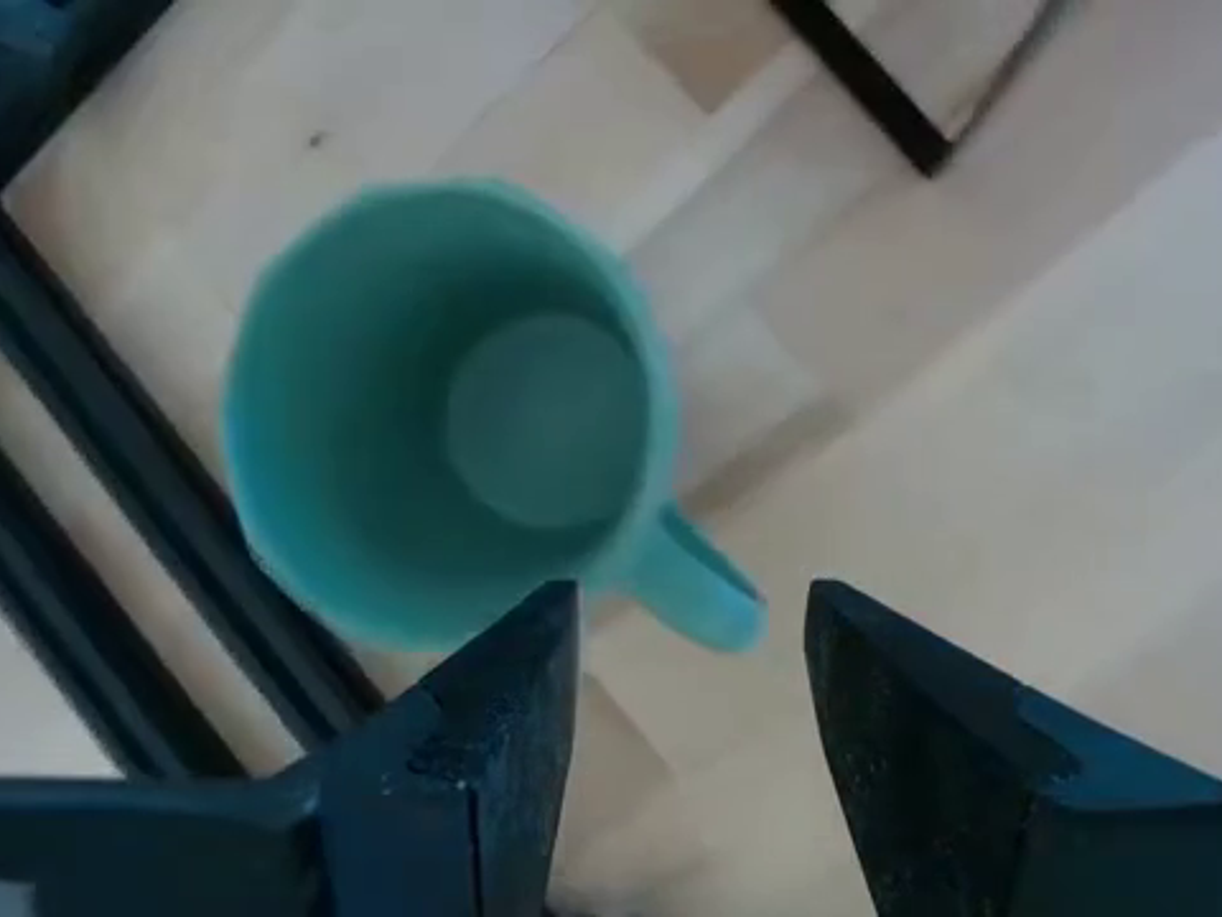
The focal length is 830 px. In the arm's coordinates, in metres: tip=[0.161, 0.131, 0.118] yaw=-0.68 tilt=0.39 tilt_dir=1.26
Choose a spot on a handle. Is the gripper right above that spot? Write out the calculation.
Handle: at (698, 574)
Where the gripper would land: (703, 572)
Error right in the image ≈ -0.001 m
Error up in the image ≈ -0.001 m
Image right, in the arm's axes = (cos(yaw), sin(yaw)) = (cos(-0.68), sin(-0.68)) = (0.778, -0.629)
Image up, in the arm's axes = (-sin(yaw), cos(yaw)) = (0.629, 0.778)
Move = error right × image right + error up × image up = -0.001 × (0.778, -0.629) + (-0.001) × (0.629, 0.778) = (-0.001, 0.000) m
Target = tip + move = (0.161, 0.131) + (-0.001, 0.000) = (0.160, 0.131) m
Distance to move = √((-0.001)² + 0.000²) = 0.001 m
Lined up (within 0.02 m)? 0.001 < 0.02, so yes
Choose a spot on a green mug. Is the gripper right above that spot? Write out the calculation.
Green mug: at (449, 406)
Where the gripper would land: (703, 572)
Error right in the image ≈ -0.078 m
Error up in the image ≈ 0.040 m
Image right, in the arm's axes = (cos(yaw), sin(yaw)) = (cos(-0.68), sin(-0.68)) = (0.778, -0.629)
Image up, in the arm's axes = (-sin(yaw), cos(yaw)) = (0.629, 0.778)
Move = error right × image right + error up × image up = -0.078 × (0.778, -0.629) + 0.040 × (0.629, 0.778) = (-0.036, 0.080) m
Target = tip + move = (0.161, 0.131) + (-0.036, 0.080) = (0.125, 0.211) m
Distance to move = √((-0.036)² + 0.080²) = 0.088 m
Lined up (within 0.02 m)? 0.088 ≥ 0.02, so no
